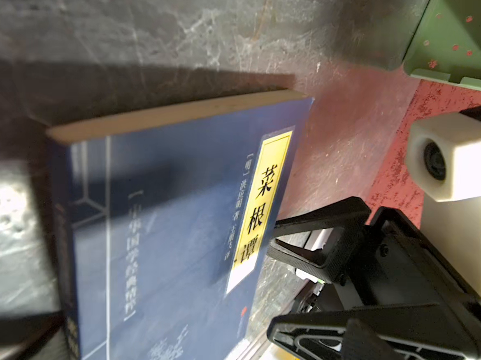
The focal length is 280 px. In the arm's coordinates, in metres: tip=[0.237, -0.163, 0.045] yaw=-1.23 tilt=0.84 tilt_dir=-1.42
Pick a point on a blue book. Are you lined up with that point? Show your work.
Blue book: at (170, 180)
Where the gripper would land if lowered straight down: (163, 293)
Error right in the picture ≈ 0.007 m
Error up in the picture ≈ 0.047 m
Picture right, in the arm's axes = (cos(yaw), sin(yaw)) = (cos(-1.23), sin(-1.23)) = (0.334, -0.942)
Picture up, in the arm's axes = (-sin(yaw), cos(yaw)) = (0.942, 0.334)
Move = error right × picture right + error up × picture up = 0.007 × (0.334, -0.942) + 0.047 × (0.942, 0.334) = (0.047, 0.009) m
Goal = tip + move = (0.237, -0.163) + (0.047, 0.009) = (0.284, -0.154) m
Length of the move = √(0.047² + 0.009²) = 0.048 m
Lined up (within 0.02 m)? 0.048 ≥ 0.02, so no
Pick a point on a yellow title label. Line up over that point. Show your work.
Yellow title label: at (274, 147)
Where the gripper would land if lowered straight down: (163, 293)
Error right in the picture ≈ 0.074 m
Error up in the picture ≈ 0.031 m
Picture right, in the arm's axes = (cos(yaw), sin(yaw)) = (cos(-1.23), sin(-1.23)) = (0.334, -0.942)
Picture up, in the arm's axes = (-sin(yaw), cos(yaw)) = (0.942, 0.334)
Move = error right × picture right + error up × picture up = 0.074 × (0.334, -0.942) + 0.031 × (0.942, 0.334) = (0.054, -0.059) m
Goal = tip + move = (0.237, -0.163) + (0.054, -0.059) = (0.291, -0.222) m
Length of the move = √(0.054² + (-0.059)²) = 0.080 m
Lined up to begin with (within 0.02 m)? 0.080 ≥ 0.02, so no
